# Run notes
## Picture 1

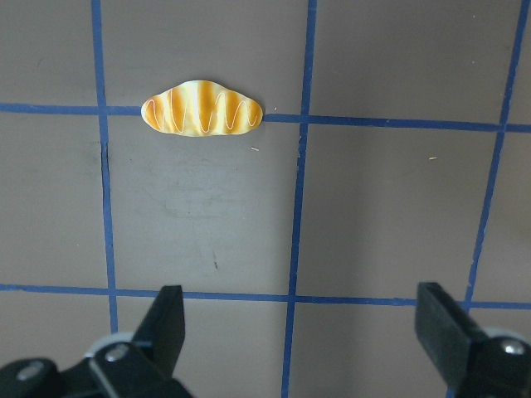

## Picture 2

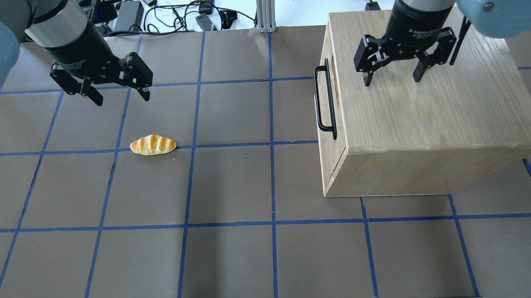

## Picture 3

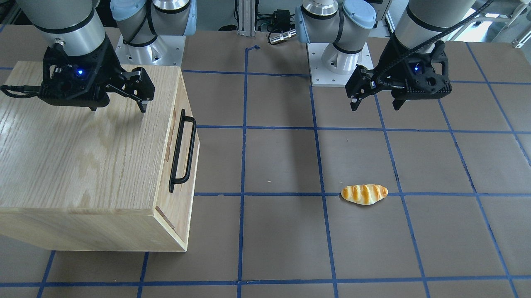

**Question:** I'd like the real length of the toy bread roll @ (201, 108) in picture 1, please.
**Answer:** 5.2 inches

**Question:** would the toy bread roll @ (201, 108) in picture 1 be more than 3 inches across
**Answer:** no

